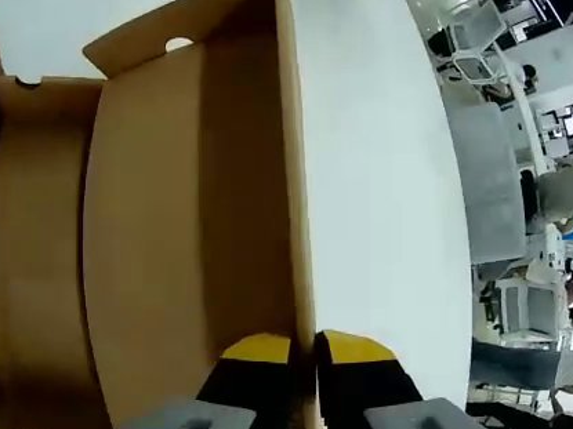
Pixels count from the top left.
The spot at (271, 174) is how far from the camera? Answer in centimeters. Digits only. 14.7
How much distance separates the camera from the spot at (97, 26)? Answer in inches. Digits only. 10.1
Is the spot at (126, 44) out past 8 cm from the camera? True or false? True
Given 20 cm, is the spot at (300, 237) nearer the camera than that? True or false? True
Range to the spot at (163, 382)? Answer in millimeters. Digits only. 147
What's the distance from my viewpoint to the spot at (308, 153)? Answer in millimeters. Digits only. 406
